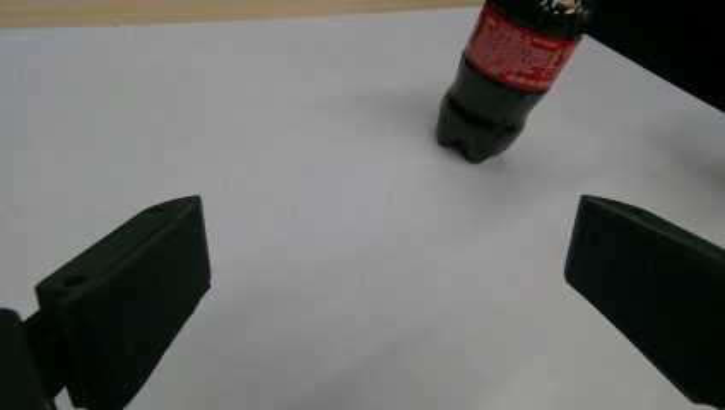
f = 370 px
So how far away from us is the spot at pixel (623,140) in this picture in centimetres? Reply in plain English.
Maybe 35.3 centimetres.
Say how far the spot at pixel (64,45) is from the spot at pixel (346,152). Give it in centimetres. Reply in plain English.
Roughly 20.5 centimetres.
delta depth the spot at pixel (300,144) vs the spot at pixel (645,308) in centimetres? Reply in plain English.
Something like 16.6 centimetres.
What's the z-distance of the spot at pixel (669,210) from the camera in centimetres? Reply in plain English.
The depth is 29.2 centimetres.
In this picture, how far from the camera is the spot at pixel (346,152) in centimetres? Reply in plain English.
The depth is 24.7 centimetres.
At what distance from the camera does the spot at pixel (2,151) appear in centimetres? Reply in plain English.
It's about 18.3 centimetres away.
